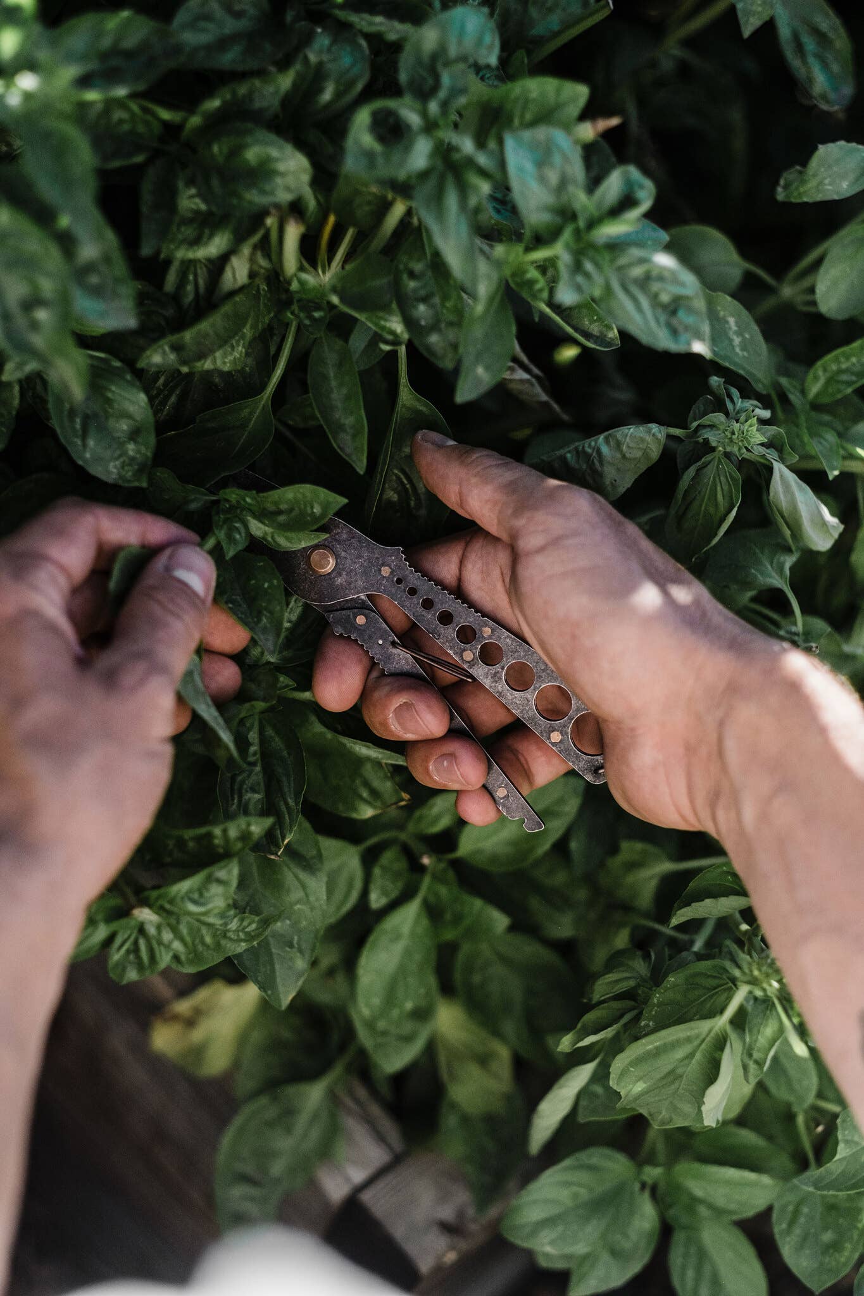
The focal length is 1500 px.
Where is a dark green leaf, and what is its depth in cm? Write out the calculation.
Location: (295, 910)
Opposite edges: (273, 1006), (300, 819)
Span in the image = sqrt((300 - 273)**2 + (1006 - 819)**2) = 189 px
True span ~ 5.9 cm
Depth = focal length * true span / span in the image = 1500 * 5.9 / 189 = 46.8 cm
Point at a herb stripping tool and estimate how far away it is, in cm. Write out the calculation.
Location: (449, 628)
Opposite edges: (236, 479), (604, 778)
Span in the image = sqrt((604 - 236)**2 + (778 - 479)**2) = 474 px
True span ~ 15.3 cm
Depth = focal length * true span / span in the image = 1500 * 15.3 / 474 = 48.4 cm
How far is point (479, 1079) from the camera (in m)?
0.614
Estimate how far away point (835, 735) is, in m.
0.431
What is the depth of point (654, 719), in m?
0.476
